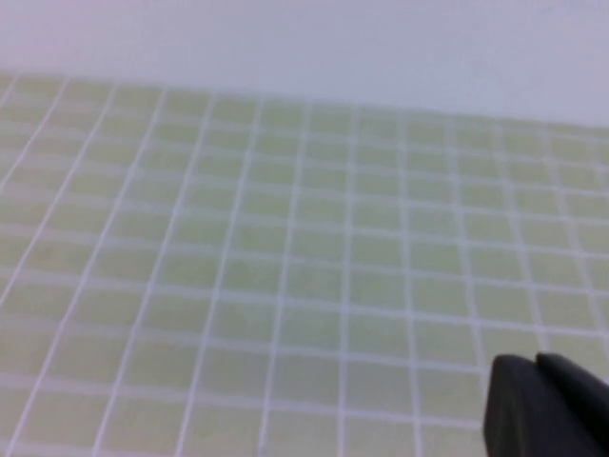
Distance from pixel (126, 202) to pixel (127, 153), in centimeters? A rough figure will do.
6 centimeters
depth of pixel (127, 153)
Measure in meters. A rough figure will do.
0.53 meters
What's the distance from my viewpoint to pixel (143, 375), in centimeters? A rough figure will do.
38 centimeters
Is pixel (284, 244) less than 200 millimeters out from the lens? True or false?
false
